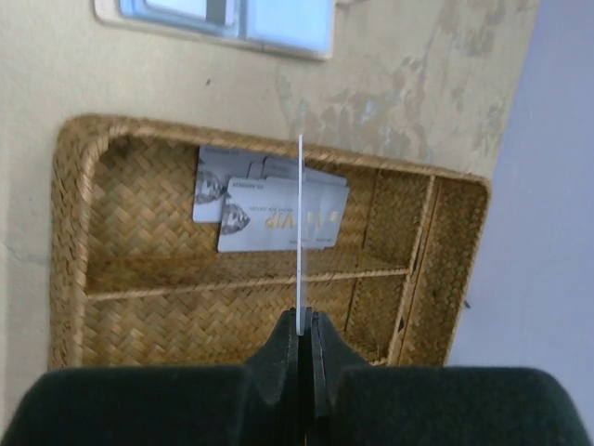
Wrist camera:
Find which of the spot at pixel (x=484, y=114) and the spot at pixel (x=15, y=310) lies farther from the camera.

the spot at pixel (x=484, y=114)

Identify the one closer to the camera: the spot at pixel (x=520, y=374) or the spot at pixel (x=44, y=303).

the spot at pixel (x=520, y=374)

Quick one: depth of the spot at pixel (x=521, y=184)? Measure in mm.

477 millimetres

The spot at pixel (x=389, y=255) — depth? Measure in mm.

355 millimetres

Need depth of the spot at pixel (x=396, y=245) from the camera. Measure in mm.

348 millimetres

How far is the spot at pixel (x=15, y=310) away from the spot at pixel (x=484, y=114)? Measure in mm.

468 millimetres

How far do you reckon the spot at pixel (x=396, y=245) is from the spot at pixel (x=521, y=184)? Measure in mm.

235 millimetres

